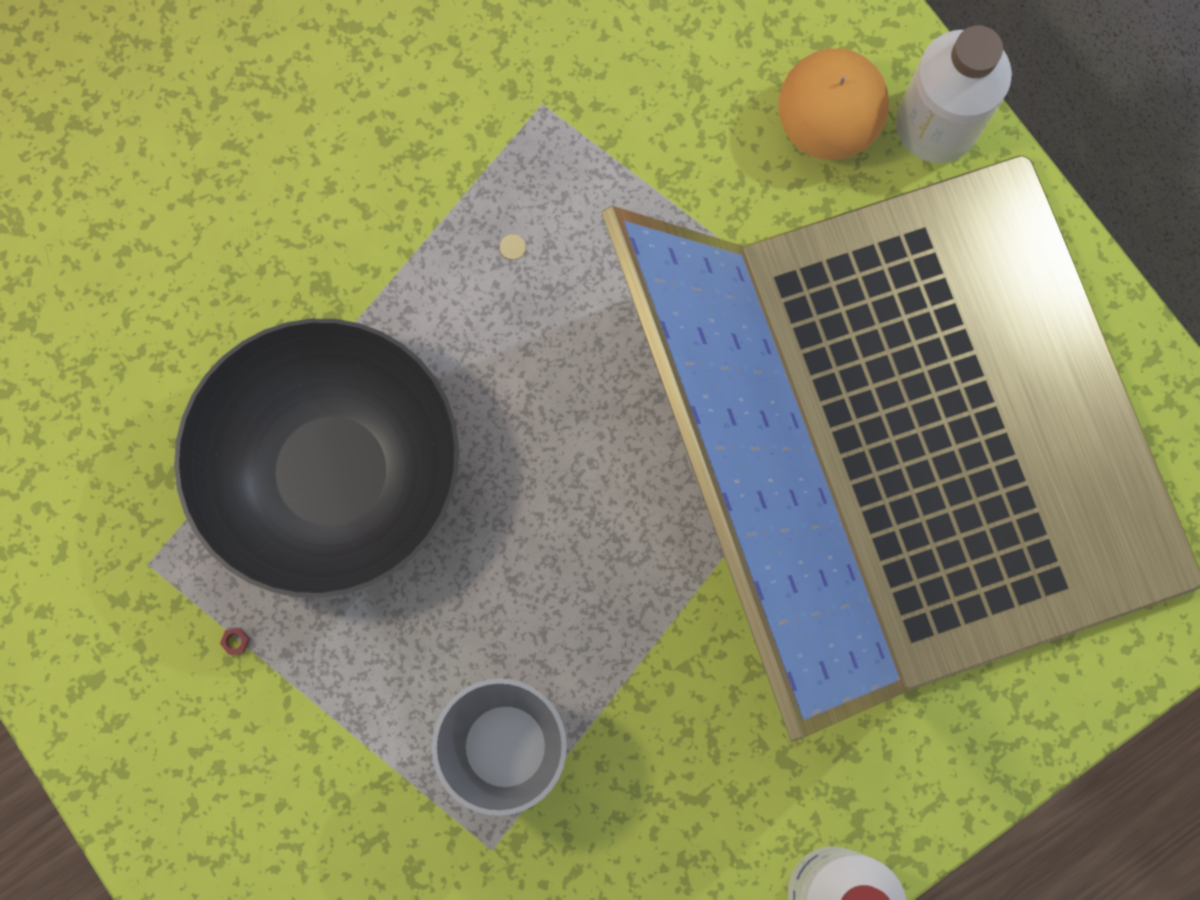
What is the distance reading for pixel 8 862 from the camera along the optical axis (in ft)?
5.548

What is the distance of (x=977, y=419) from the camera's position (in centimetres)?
106.8

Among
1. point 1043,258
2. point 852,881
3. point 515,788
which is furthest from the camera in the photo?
point 1043,258

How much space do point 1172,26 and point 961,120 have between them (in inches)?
9.49

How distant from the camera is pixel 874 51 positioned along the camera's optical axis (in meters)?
1.131

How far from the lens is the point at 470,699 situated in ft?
3.244

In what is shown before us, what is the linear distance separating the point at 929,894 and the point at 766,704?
0.753 m

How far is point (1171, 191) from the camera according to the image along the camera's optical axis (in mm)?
1304

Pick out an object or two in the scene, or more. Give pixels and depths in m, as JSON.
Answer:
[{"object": "cup", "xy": [499, 747], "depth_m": 1.035}, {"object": "laptop", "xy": [905, 437], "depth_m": 1.065}]

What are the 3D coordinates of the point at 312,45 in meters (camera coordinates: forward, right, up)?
(1.129, -0.204, 0.287)

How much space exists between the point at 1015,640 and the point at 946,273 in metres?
0.252

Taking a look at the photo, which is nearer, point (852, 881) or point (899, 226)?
point (852, 881)

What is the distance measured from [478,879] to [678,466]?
11.82 inches

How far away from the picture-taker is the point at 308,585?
101.5cm

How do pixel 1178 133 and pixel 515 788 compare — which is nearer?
pixel 515 788

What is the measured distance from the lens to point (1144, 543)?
105.4 cm

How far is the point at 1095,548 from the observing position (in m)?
1.053

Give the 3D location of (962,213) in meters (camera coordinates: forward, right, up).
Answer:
(1.096, 0.250, 0.163)
